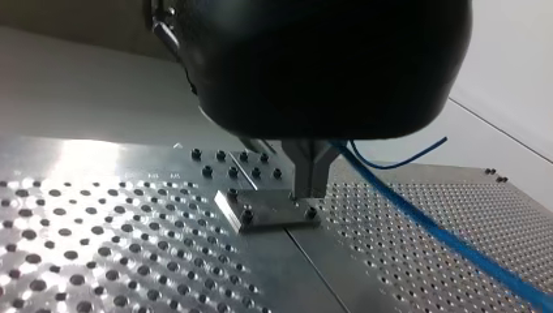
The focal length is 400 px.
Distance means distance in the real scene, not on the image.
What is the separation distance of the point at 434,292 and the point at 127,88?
6.648ft

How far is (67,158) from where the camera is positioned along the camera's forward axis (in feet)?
1.049

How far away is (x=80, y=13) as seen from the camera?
222.2cm

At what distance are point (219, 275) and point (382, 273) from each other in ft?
0.548

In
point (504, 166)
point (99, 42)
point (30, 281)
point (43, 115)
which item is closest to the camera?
point (30, 281)

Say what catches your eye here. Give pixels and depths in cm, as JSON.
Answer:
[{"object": "small screwed plate", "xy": [264, 209], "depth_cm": 36.9}]

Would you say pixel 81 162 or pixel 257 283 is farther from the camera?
pixel 81 162

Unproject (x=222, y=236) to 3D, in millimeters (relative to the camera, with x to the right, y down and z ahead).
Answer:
(-47, 55, 320)

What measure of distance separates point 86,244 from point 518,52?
4.836ft

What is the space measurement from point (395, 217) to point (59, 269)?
371 mm

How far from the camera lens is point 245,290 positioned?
0.282m

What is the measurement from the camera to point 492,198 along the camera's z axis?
72.3 cm

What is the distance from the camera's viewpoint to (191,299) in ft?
0.839

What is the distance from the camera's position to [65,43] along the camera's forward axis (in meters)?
2.219

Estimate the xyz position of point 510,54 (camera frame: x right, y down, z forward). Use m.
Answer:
(0.779, -0.389, 1.348)

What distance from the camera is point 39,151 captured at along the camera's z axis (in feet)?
1.021

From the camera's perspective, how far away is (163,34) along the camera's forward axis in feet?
2.621

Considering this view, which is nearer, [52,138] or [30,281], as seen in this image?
[30,281]
